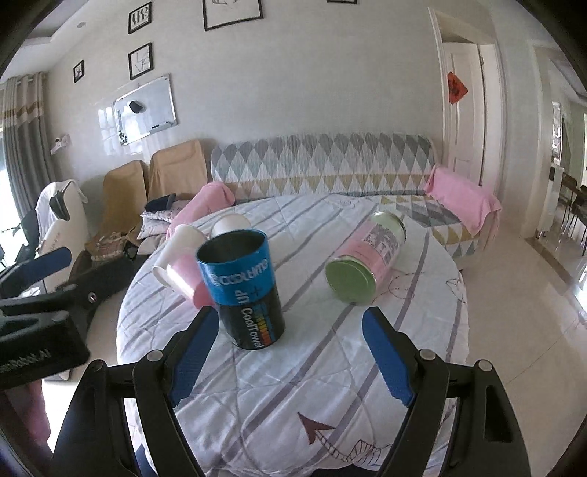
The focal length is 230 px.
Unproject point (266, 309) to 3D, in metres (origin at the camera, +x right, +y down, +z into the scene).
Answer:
(-0.020, 0.051, 0.193)

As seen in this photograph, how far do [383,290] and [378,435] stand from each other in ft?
0.560

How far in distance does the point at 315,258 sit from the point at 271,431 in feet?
0.791

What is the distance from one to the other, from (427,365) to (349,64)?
1695mm

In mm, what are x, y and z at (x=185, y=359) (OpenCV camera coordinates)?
(-39, 41, 73)

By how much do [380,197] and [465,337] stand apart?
1.294 metres

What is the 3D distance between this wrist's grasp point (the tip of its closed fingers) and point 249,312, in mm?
68

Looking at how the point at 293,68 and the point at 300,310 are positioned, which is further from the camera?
the point at 293,68

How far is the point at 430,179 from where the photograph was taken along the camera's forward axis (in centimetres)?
127.6

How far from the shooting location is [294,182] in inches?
52.91

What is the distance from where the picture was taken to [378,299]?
0.248 meters

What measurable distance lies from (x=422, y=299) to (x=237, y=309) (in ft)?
0.688

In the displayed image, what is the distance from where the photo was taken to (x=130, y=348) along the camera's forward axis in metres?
0.213

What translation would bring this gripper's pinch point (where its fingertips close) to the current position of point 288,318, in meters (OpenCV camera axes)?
(-0.002, 0.038, 0.114)

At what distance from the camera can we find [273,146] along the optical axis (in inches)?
51.72

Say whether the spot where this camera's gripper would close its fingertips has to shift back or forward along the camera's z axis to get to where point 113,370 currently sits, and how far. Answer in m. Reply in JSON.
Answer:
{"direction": "back", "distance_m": 0.069}

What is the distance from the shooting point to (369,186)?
4.404 feet

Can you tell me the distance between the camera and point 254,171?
52.06 inches

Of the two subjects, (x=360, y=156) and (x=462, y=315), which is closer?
(x=462, y=315)

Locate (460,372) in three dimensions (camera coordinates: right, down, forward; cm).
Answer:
(6.6, 4.7, 5.9)

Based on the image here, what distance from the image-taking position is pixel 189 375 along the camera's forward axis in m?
0.074

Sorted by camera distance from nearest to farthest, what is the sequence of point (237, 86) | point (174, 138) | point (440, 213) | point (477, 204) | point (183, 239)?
1. point (183, 239)
2. point (477, 204)
3. point (440, 213)
4. point (237, 86)
5. point (174, 138)

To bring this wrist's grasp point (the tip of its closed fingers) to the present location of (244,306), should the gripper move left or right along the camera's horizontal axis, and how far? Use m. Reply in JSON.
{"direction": "left", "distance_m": 0.038}

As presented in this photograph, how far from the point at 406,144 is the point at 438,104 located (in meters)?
0.564

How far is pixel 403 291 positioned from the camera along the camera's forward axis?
0.816ft

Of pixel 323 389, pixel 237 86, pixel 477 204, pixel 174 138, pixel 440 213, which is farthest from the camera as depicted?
pixel 174 138

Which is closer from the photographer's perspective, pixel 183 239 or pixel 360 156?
pixel 183 239
